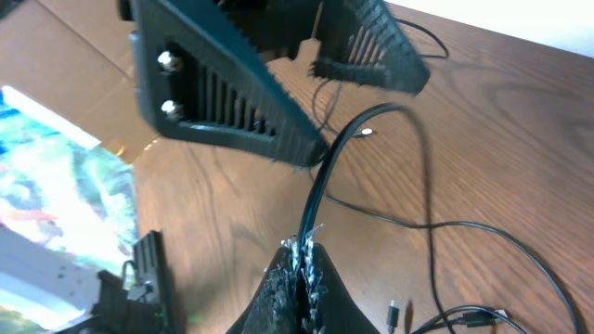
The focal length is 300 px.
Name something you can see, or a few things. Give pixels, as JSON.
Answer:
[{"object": "black cable", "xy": [320, 195]}]

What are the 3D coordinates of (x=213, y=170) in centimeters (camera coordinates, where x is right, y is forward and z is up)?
(-18.3, 68.8, -1.1)

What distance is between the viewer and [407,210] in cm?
41.9

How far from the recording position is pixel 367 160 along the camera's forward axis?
19.55 inches

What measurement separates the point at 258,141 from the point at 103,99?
86.2 centimetres

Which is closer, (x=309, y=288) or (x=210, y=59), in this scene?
(x=309, y=288)

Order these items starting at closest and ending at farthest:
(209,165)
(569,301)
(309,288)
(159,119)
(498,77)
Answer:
(309,288) < (159,119) < (569,301) < (498,77) < (209,165)

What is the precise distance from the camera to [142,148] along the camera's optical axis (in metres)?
0.92

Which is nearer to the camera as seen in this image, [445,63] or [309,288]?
[309,288]

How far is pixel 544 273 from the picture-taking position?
0.31 m

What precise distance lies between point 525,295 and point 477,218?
93 millimetres

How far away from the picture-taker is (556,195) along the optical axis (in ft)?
1.13

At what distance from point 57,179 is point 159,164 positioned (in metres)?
0.33

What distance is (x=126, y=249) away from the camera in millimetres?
1089

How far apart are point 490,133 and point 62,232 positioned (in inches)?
46.88

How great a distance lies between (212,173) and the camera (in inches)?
27.07

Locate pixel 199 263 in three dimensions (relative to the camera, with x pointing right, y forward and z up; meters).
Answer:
(-0.177, 0.559, -0.182)

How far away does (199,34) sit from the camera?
0.09 meters
